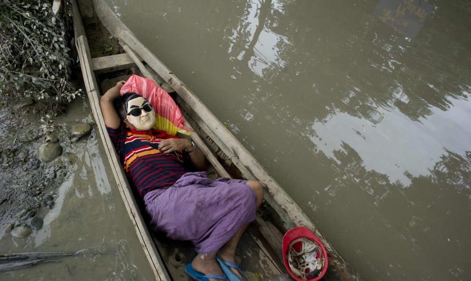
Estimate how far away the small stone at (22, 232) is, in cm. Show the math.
Edges: (10, 231), (32, 231)
Physical size ≈ 17.6 cm
Size in pixels = 32 − 10 = 22 px
Focal length ≈ 250 px
Depth = focal length × physical size / size in pixels = 250 × 17.6 / 22 = 200.0 cm
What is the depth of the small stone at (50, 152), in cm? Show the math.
Edges: (37, 151), (62, 151)
Physical size ≈ 25.9 cm
Size in pixels = 62 − 37 = 25 px
Depth = focal length × physical size / size in pixels = 250 × 25.9 / 25 = 259.0 cm
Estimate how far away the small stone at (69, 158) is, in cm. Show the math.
Edges: (60, 158), (78, 158)
Physical size ≈ 18.7 cm
Size in pixels = 78 − 60 = 18 px
Depth = focal length × physical size / size in pixels = 250 × 18.7 / 18 = 259.7 cm
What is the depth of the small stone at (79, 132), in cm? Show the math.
Edges: (70, 139), (91, 125)
Physical size ≈ 28.7 cm
Size in pixels = √((91 − 70)² + (139 − 125)²) = 25 px
Depth = focal length × physical size / size in pixels = 250 × 28.7 / 25 = 287.0 cm
